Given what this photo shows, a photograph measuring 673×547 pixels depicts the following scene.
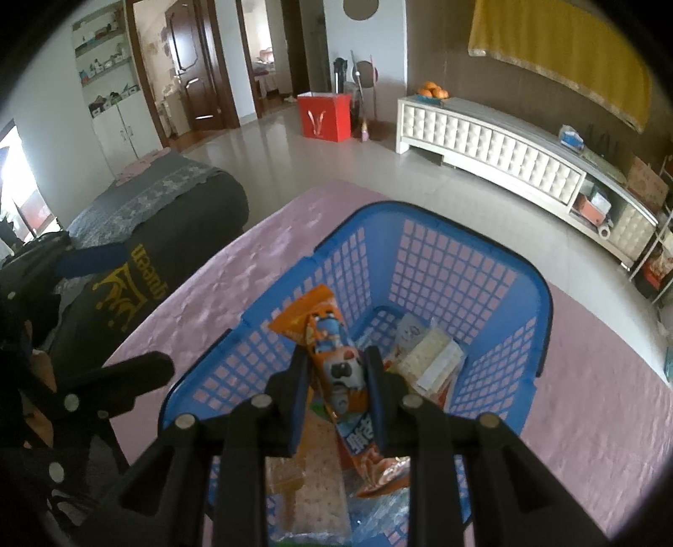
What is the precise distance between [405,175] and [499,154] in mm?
560

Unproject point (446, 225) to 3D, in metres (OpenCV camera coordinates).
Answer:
(0.089, -0.048, 0.191)

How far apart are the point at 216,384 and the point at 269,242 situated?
25.4 centimetres

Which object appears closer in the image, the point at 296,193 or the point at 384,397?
the point at 384,397

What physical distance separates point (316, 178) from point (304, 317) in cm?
137.7

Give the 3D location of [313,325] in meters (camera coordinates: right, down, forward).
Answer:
(-0.011, 0.018, 0.120)

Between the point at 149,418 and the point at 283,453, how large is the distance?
0.274 meters

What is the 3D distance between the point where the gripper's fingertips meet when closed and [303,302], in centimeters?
3.4

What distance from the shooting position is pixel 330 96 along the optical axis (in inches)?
52.71

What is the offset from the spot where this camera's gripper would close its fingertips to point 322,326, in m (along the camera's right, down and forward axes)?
(-0.008, -0.018, -0.011)

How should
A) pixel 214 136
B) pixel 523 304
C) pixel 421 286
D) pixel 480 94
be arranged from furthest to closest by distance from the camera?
1. pixel 214 136
2. pixel 480 94
3. pixel 421 286
4. pixel 523 304

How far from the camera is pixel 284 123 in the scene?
2.075m

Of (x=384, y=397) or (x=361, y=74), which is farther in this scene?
(x=361, y=74)

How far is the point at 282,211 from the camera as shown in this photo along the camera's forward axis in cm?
42.0

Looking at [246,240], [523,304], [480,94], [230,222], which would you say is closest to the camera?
[523,304]

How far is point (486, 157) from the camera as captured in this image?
3.608ft

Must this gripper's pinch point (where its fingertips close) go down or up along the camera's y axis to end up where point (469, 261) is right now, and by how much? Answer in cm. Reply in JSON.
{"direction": "up", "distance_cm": 5.7}

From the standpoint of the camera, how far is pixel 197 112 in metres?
2.200

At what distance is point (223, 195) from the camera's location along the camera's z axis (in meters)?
0.598

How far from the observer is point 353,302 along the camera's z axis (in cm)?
27.5

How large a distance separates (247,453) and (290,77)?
12.327 ft

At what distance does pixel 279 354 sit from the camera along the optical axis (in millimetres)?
214

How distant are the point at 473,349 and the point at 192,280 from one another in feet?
1.244

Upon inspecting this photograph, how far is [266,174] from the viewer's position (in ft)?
4.741

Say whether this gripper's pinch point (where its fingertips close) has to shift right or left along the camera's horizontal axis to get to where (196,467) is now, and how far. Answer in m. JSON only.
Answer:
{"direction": "left", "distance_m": 0.041}

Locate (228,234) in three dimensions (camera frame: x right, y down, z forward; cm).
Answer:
(-29.7, -13.9, 65.3)

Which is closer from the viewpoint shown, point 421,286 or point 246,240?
point 421,286
